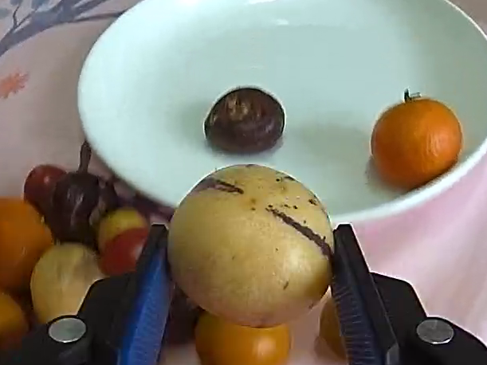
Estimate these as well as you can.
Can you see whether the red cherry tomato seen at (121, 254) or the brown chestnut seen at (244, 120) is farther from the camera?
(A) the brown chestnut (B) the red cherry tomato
A
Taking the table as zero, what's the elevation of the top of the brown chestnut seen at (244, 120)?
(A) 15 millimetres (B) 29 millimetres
B
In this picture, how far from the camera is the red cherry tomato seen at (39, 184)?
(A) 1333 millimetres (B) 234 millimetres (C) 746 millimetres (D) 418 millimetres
B
